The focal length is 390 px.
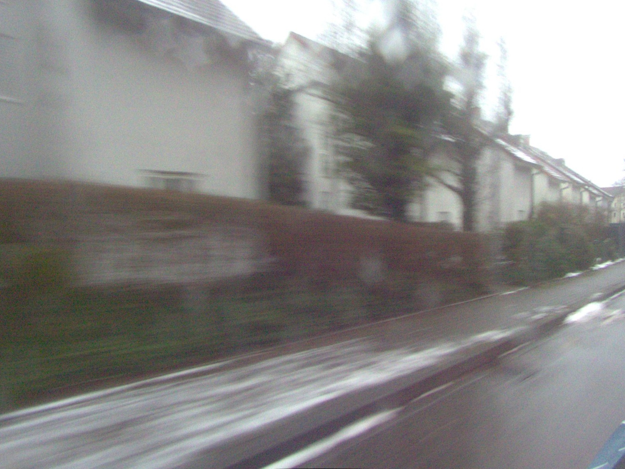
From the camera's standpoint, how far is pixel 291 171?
1533cm

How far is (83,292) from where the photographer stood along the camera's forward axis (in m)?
3.45

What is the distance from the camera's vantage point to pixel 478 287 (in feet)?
25.6

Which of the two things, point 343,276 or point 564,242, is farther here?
point 564,242

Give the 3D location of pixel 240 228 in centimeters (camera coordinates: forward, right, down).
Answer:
(438, -80, -6)

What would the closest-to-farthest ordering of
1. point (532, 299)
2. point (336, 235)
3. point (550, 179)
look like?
point (336, 235) < point (532, 299) < point (550, 179)

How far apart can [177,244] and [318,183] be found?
12.2 metres

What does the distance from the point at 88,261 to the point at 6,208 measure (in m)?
0.70

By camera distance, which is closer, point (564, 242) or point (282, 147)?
point (564, 242)

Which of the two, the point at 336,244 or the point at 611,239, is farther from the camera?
the point at 611,239

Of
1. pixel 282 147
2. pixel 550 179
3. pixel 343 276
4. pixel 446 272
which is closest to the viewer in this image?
pixel 343 276

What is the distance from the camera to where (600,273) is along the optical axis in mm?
12473

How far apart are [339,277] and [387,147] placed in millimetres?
3664

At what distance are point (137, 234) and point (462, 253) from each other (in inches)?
238

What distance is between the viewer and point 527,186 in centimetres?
2115

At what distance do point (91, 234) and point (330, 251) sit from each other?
291 cm

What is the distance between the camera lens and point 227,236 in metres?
4.22

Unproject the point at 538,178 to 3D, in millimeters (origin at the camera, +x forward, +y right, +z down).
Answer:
(24766, 14670, -3510)

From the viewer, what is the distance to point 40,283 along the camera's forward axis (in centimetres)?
333

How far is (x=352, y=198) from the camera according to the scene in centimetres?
837

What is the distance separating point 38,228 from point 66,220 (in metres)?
0.20

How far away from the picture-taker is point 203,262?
13.0 feet

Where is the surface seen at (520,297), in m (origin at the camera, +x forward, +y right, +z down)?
(7.72, 4.21, 1.23)
